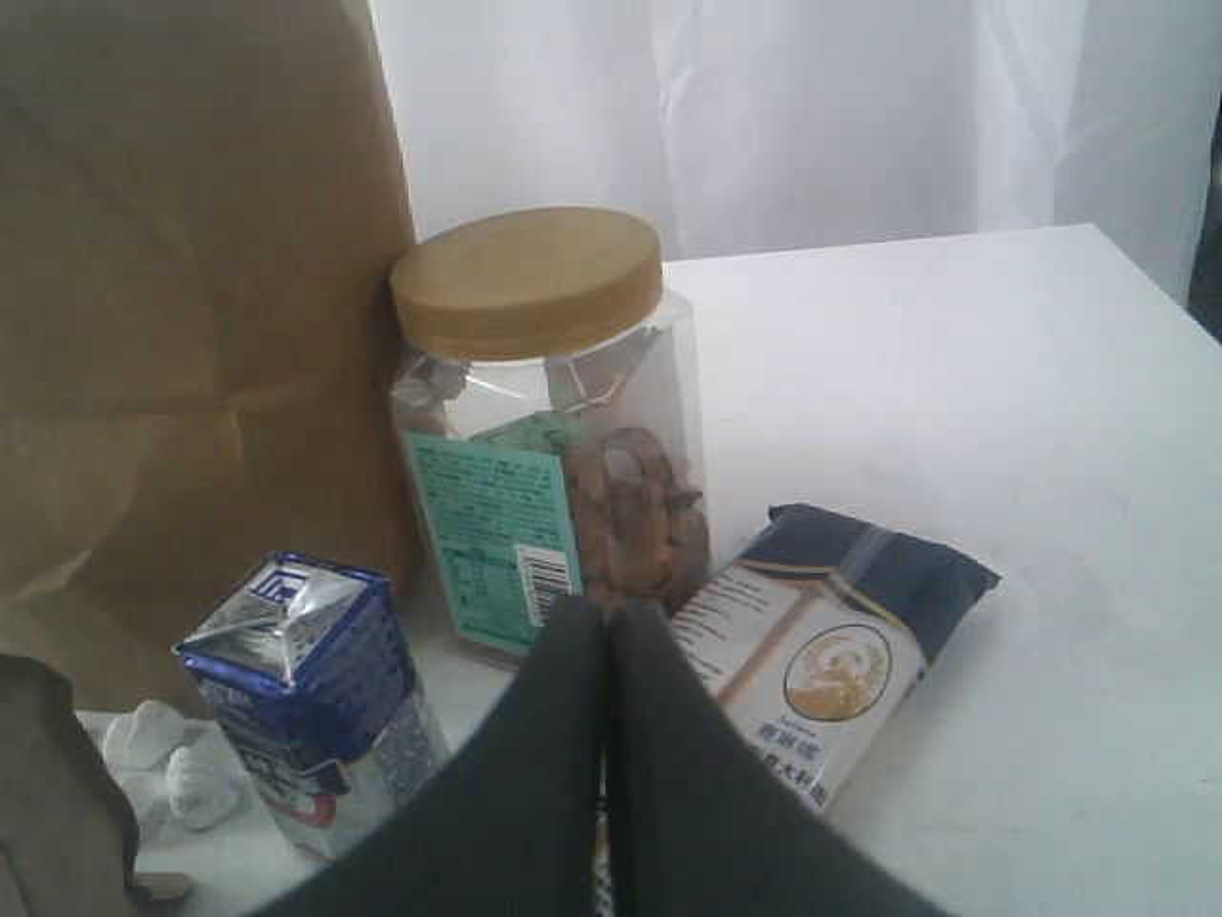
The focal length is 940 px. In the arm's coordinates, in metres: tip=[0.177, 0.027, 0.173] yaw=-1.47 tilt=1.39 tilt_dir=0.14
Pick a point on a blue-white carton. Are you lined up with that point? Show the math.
Blue-white carton: at (304, 700)
Spot straight below the gripper: below the image
Error right in the image ≈ -0.099 m
Error up in the image ≈ 0.094 m
Image right, in the arm's axes = (cos(yaw), sin(yaw)) = (cos(-1.47), sin(-1.47)) = (0.101, -0.995)
Image up, in the arm's axes = (-sin(yaw), cos(yaw)) = (0.995, 0.101)
Move = error right × image right + error up × image up = -0.099 × (0.101, -0.995) + 0.094 × (0.995, 0.101) = (0.084, 0.108) m
Goal = tip + move = (0.177, 0.027) + (0.084, 0.108) = (0.261, 0.135) m
Length of the move = √(0.084² + 0.108²) = 0.137 m
Lined up (within 0.02 m)? 0.137 ≥ 0.02, so no
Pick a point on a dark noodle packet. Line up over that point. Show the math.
Dark noodle packet: at (829, 639)
Spot straight below the gripper: below the image
Error right in the image ≈ 0.053 m
Error up in the image ≈ 0.166 m
Image right, in the arm's axes = (cos(yaw), sin(yaw)) = (cos(-1.47), sin(-1.47)) = (0.101, -0.995)
Image up, in the arm's axes = (-sin(yaw), cos(yaw)) = (0.995, 0.101)
Move = error right × image right + error up × image up = 0.053 × (0.101, -0.995) + 0.166 × (0.995, 0.101) = (0.171, -0.036) m
Goal = tip + move = (0.177, 0.027) + (0.171, -0.036) = (0.348, -0.009) m
Length of the move = √(0.171² + (-0.036)²) = 0.175 m
Lined up to begin with (within 0.02 m)? 0.175 ≥ 0.02, so no
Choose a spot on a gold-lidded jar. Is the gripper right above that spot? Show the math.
Gold-lidded jar: at (543, 432)
Spot straight below the gripper: below the image
Error right in the image ≈ -0.034 m
Error up in the image ≈ 0.186 m
Image right, in the arm's axes = (cos(yaw), sin(yaw)) = (cos(-1.47), sin(-1.47)) = (0.101, -0.995)
Image up, in the arm's axes = (-sin(yaw), cos(yaw)) = (0.995, 0.101)
Move = error right × image right + error up × image up = -0.034 × (0.101, -0.995) + 0.186 × (0.995, 0.101) = (0.182, 0.053) m
Goal = tip + move = (0.177, 0.027) + (0.182, 0.053) = (0.359, 0.080) m
Length of the move = √(0.182² + 0.053²) = 0.190 m
Lined up (within 0.02 m)? 0.190 ≥ 0.02, so no
